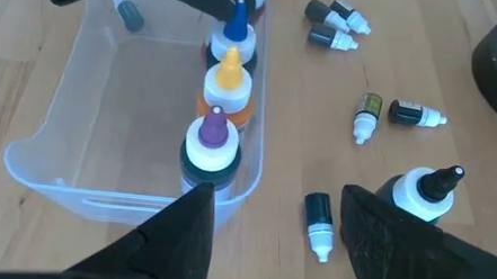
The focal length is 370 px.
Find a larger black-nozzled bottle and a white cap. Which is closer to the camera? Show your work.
Larger black-nozzled bottle: pixel (418, 190), depth: about 19.2 cm
White cap: pixel (320, 231), depth: about 25.7 cm
Comparison: 19.2 < 25.7
Answer: larger black-nozzled bottle
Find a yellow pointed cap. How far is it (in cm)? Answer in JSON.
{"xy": [228, 78], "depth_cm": 19.8}
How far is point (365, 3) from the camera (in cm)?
40.2
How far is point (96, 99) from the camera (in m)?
0.307
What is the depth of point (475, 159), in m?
0.319
